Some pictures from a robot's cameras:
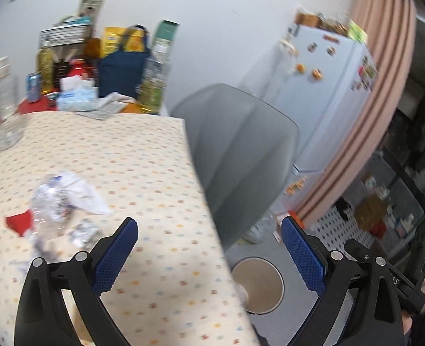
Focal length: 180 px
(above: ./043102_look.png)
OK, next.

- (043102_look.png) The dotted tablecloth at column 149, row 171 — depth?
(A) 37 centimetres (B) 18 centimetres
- (A) 37 centimetres
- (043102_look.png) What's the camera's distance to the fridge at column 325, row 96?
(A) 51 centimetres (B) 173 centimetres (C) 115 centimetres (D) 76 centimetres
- (D) 76 centimetres
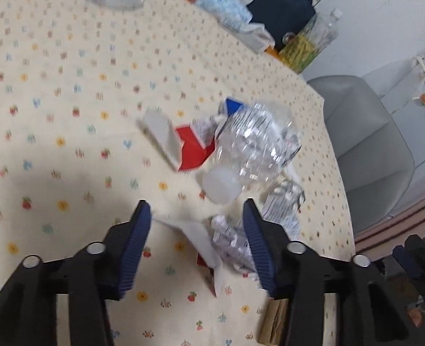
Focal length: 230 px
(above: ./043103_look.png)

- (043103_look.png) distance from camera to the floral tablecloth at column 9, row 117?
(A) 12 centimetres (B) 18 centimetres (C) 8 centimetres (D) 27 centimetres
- (A) 12 centimetres
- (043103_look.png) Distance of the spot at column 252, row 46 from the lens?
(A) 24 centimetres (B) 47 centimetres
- (B) 47 centimetres
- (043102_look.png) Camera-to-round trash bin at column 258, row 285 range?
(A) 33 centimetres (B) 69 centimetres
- (B) 69 centimetres
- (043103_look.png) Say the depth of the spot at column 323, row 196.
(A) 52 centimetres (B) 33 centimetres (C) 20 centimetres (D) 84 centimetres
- (B) 33 centimetres
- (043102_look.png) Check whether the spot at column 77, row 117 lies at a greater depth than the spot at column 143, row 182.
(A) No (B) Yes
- (B) Yes
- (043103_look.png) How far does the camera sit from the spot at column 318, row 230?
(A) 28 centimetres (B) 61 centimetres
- (A) 28 centimetres
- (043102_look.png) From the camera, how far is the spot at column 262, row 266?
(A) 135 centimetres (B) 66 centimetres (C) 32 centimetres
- (B) 66 centimetres
